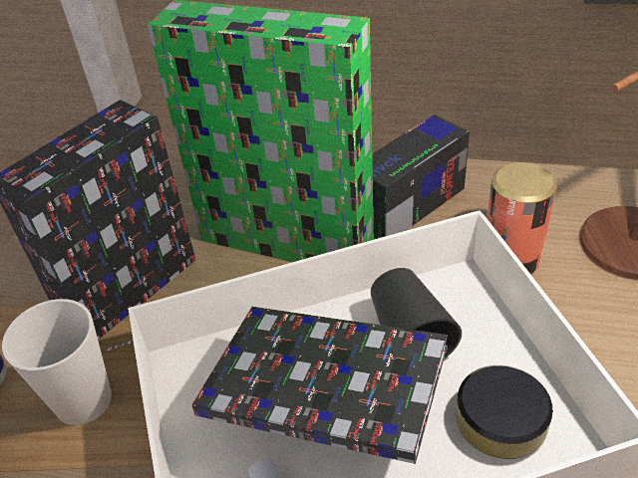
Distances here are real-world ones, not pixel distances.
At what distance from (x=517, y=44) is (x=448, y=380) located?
2286mm

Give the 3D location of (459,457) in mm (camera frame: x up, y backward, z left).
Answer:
(-203, -653, -129)

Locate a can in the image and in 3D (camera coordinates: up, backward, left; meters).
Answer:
(522,209), at (0.031, -0.738, -0.212)

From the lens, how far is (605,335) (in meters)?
0.75

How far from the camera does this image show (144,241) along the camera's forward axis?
77.9cm

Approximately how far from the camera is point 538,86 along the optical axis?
250.0 centimetres

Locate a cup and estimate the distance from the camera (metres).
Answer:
[412, 306], 0.694 metres

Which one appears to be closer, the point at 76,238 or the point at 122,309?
the point at 76,238

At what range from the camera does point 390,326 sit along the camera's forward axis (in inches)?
27.48

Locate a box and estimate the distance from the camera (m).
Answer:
(418, 174), 0.837 m

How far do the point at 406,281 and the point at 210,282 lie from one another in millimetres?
250

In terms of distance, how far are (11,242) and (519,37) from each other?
2.33m

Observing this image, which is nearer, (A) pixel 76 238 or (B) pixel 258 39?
(B) pixel 258 39

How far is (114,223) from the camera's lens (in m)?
0.73

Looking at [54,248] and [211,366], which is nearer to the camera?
[54,248]

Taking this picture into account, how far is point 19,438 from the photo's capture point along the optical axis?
697mm

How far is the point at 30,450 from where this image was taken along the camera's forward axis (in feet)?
2.25

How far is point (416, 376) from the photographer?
618 millimetres

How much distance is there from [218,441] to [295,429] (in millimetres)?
126

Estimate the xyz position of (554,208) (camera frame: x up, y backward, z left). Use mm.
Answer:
(38, -895, -296)
